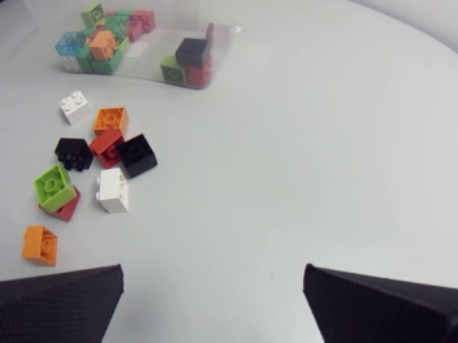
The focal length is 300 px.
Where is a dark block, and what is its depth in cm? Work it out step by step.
Pixel: (134, 151)
Edge pixels: (122, 162), (152, 149)
Size in pixels = sqrt((152 - 122)^2 + (162 - 149)^2) = 33 px
True size: about 3.3 cm
Depth = focal length * true size / size in pixels = 300 * 3.3 / 33 = 30.0 cm
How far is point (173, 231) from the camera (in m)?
0.269
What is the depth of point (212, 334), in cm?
22.8
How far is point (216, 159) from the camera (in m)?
0.304
